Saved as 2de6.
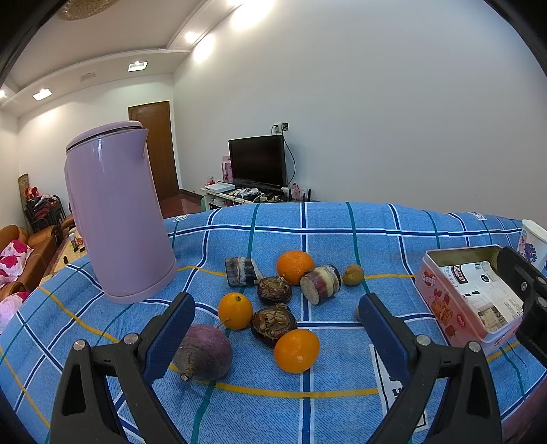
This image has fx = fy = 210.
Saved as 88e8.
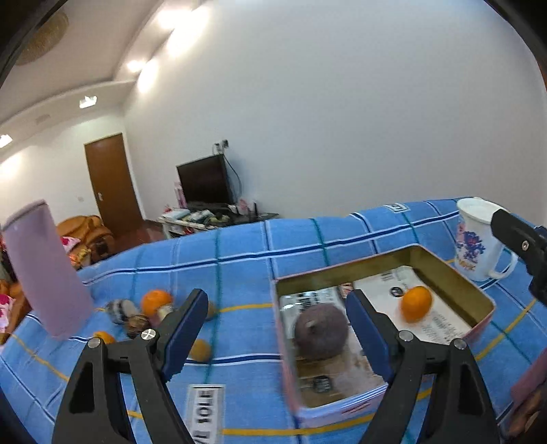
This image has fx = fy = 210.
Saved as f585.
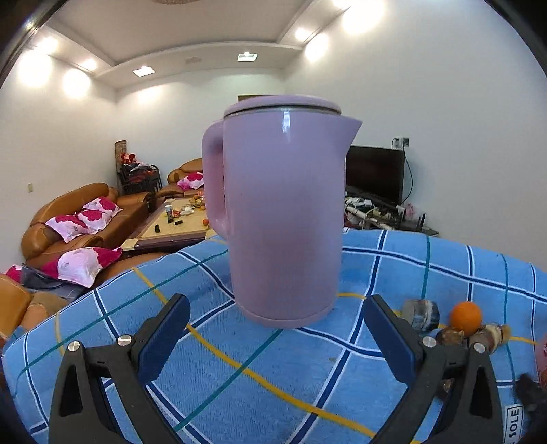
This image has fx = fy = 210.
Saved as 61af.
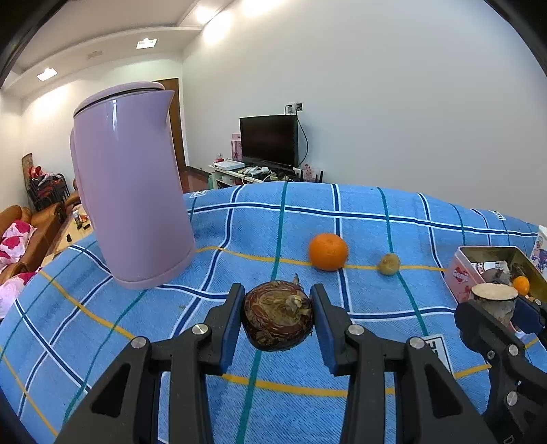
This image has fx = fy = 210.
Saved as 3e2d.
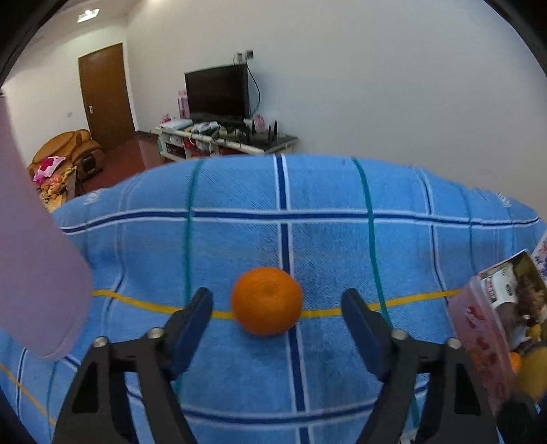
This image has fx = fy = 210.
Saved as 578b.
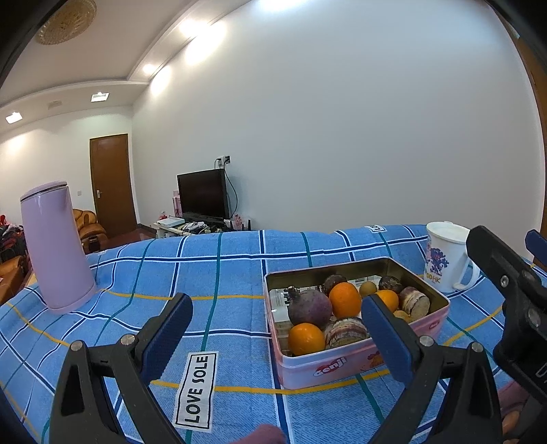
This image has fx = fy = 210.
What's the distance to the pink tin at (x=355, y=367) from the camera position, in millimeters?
Roughly 155 mm from the viewpoint.
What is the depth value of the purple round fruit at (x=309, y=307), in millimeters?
Roughly 212 mm.
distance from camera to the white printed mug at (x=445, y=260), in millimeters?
Looks like 239 mm.
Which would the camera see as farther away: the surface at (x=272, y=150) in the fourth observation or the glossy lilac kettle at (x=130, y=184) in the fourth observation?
The surface at (x=272, y=150) in the fourth observation is the more distant one.
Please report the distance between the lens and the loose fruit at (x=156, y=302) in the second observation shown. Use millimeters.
Maybe 237 mm.
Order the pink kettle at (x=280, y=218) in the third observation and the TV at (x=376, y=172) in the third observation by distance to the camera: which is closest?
The pink kettle is the nearer one.
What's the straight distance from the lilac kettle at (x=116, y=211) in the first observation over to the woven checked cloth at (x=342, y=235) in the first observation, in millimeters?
The distance is about 309 mm.
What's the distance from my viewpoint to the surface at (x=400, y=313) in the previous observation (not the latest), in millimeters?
142 mm, roughly.
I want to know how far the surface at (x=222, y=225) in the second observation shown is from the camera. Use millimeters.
It's 1540 mm away.
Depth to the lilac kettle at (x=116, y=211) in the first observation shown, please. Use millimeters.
Its depth is about 194 mm.
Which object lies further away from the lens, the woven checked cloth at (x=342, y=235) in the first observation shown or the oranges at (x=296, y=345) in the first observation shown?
That would be the woven checked cloth.
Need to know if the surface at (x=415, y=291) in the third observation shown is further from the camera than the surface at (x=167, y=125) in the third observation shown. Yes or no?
No.
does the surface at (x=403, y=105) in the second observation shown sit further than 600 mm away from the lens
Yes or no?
Yes.
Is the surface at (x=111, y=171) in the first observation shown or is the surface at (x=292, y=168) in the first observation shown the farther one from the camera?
The surface at (x=292, y=168) in the first observation shown is further.
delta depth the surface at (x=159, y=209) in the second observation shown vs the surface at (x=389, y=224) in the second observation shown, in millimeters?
By about 2885 mm.
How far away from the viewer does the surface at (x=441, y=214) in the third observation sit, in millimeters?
1163 mm or so.
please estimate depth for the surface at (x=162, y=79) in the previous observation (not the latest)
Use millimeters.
Somewhere near 1843 mm.
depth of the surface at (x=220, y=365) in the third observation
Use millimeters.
168 mm or so.
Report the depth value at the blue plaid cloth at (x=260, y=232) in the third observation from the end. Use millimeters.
Roughly 285 mm.
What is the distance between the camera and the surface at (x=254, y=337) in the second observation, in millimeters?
Somewhere near 208 mm.
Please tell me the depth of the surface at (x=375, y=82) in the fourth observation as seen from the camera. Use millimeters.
Approximately 981 mm.
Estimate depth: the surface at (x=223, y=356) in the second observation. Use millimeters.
Its depth is about 185 mm.
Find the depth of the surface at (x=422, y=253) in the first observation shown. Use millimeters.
Close to 274 mm.
